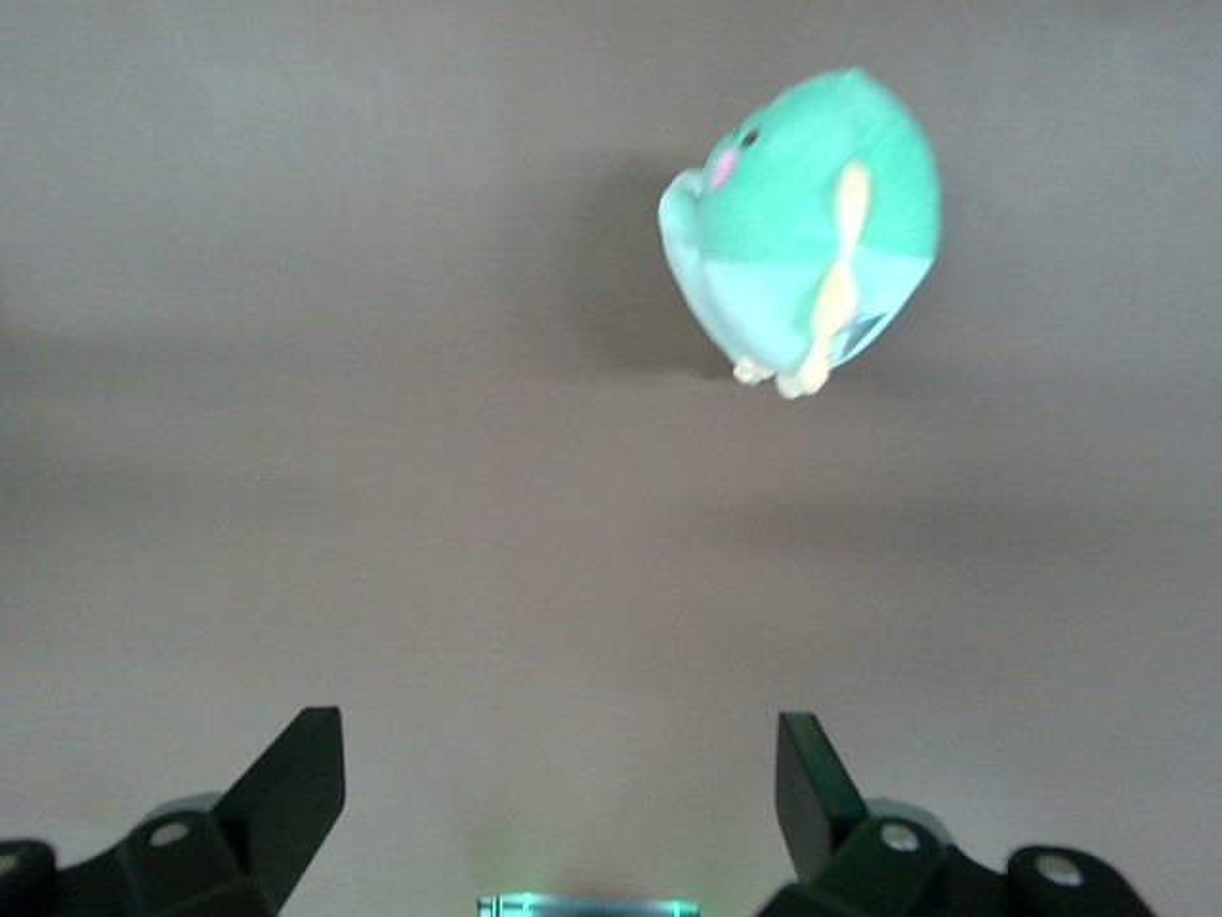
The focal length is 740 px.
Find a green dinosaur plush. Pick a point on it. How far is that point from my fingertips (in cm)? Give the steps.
Where the fingertips would meet: at (567, 730), depth ~ 16.4 cm
Green dinosaur plush: at (814, 232), depth ~ 30.1 cm
Forward = object depth - fingertip depth = 30.1 - 16.4 = 13.7 cm
Right of the fingertips ~ 9.2 cm
Down from the fingertips ~ -15.3 cm
Distance = sqrt(forward**2 + right**2 + down**2) = sqrt(13.7**2 + 9.2**2 + (-15.3)**2) = 22.5 cm
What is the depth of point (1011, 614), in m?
0.537
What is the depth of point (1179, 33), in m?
0.422
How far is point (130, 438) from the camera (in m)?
0.508
